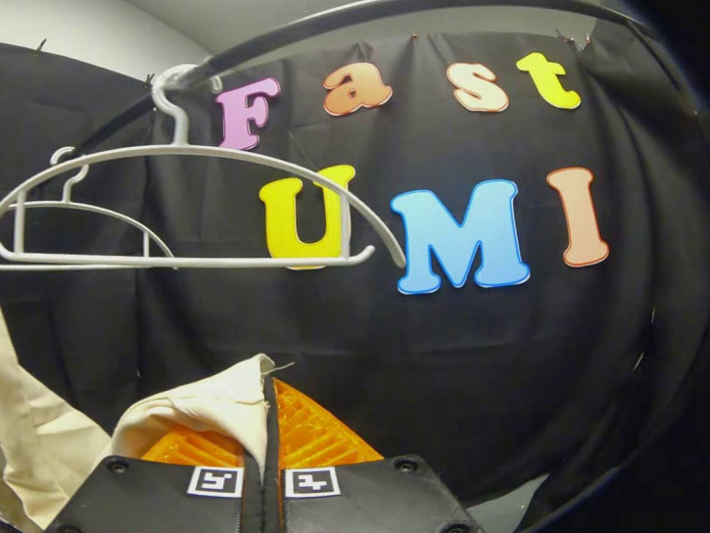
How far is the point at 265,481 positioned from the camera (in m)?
0.069

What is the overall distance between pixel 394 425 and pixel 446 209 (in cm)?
67.8

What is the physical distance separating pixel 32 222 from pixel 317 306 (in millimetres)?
948

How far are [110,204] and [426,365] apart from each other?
3.909ft

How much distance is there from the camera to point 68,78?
1.940 feet

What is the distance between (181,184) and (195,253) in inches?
11.63

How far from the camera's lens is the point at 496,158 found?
0.771 m

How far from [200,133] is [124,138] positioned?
0.348 m

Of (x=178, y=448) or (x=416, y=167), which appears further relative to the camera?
(x=416, y=167)

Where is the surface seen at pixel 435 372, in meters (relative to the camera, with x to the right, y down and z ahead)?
(0.230, 0.315, 0.783)

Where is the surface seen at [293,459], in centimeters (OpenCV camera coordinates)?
(-1.4, 7.0, 8.2)

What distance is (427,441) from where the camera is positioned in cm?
76.8

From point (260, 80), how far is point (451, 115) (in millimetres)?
723

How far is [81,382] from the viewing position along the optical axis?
0.665 meters

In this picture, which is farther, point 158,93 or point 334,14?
point 158,93

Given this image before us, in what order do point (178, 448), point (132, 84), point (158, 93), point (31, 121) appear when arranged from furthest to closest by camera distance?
point (132, 84) → point (31, 121) → point (158, 93) → point (178, 448)

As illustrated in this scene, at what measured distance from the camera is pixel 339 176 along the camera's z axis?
0.882 metres

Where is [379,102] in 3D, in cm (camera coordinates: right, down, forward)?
(11.2, -56.9, 86.3)

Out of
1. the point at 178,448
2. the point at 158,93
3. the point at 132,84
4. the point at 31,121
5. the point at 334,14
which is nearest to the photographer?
the point at 178,448

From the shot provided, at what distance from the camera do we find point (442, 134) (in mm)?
813

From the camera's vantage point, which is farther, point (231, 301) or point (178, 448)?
point (231, 301)

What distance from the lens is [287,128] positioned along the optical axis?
0.931 metres

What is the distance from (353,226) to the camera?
0.857 m
